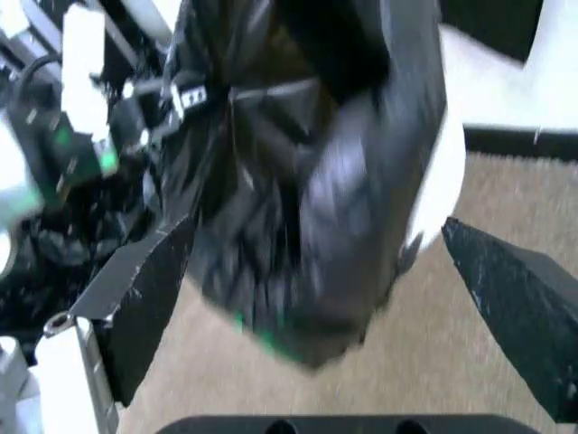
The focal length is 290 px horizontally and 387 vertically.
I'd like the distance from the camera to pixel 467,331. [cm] 46.3 centimetres
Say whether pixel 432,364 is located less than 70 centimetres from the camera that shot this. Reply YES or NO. YES
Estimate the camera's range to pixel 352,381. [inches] 19.8 inches
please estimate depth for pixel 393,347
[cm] 49.9 centimetres
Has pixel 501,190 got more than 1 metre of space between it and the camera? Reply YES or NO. NO
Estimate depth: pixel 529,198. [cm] 49.9 centimetres
